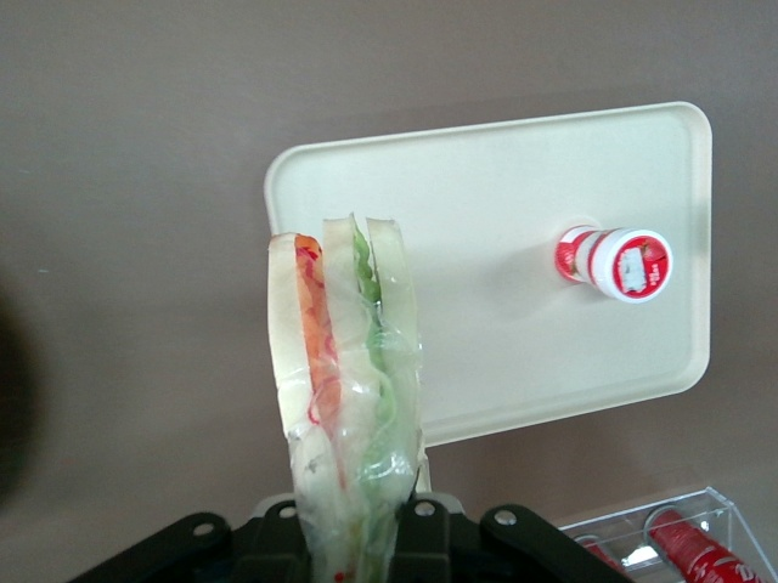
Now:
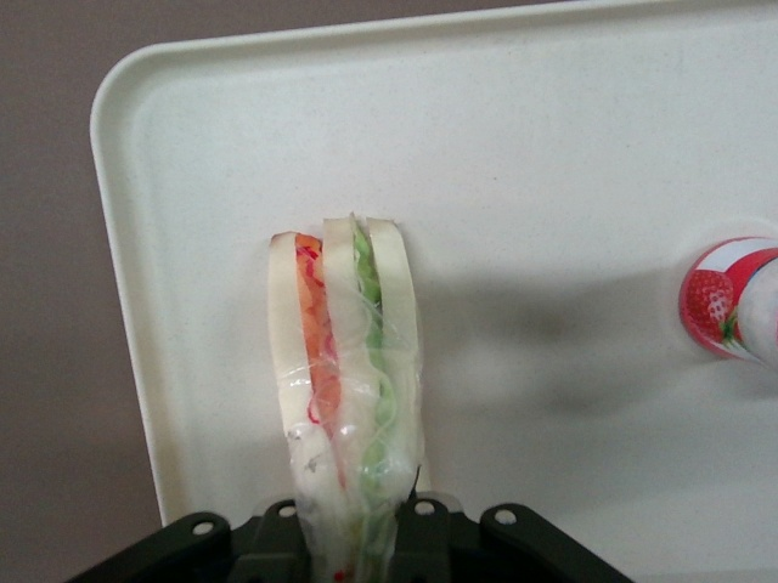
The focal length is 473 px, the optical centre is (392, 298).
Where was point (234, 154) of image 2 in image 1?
[334, 197]
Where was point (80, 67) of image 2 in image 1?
[249, 155]
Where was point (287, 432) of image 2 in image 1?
moved
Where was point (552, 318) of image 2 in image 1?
[495, 271]
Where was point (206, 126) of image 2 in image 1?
[319, 183]
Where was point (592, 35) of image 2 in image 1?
[506, 133]
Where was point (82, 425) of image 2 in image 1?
[249, 351]
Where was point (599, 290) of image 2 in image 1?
[517, 255]
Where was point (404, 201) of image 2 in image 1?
[421, 216]
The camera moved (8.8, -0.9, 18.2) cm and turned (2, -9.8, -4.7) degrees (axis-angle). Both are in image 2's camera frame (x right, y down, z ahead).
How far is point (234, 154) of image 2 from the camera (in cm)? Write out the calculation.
Match in image 1: (334, 197)
Lens distortion: small
Without the rotation = (334, 197) rotated by (-2, 9.8, 4.7) degrees = (423, 214)
Shift in x = 423 - 234 = 189 px
Pixels from centre = 423 - 392 = 31 px
Depth = (focal length * move right - pixels from centre * move ahead) / shift = (473 * 8.8 - 31 * 18.2) / 189 = (4162.4 - 564.2) / 189 = 3598.2 / 189 = 19.0 cm
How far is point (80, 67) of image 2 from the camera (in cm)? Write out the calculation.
Match in image 1: (249, 155)
Lens distortion: small
Without the rotation = (249, 155) rotated by (-2, 9.8, 4.7) degrees = (345, 170)
Shift in x = 345 - 80 = 265 px
Pixels from centre = 345 - 392 = -47 px
Depth = (focal length * move right - pixels from centre * move ahead) / shift = (473 * 8.8 - (-47) * 18.2) / 265 = (4162.4 - (-855.4)) / 265 = 5017.8 / 265 = 18.9 cm
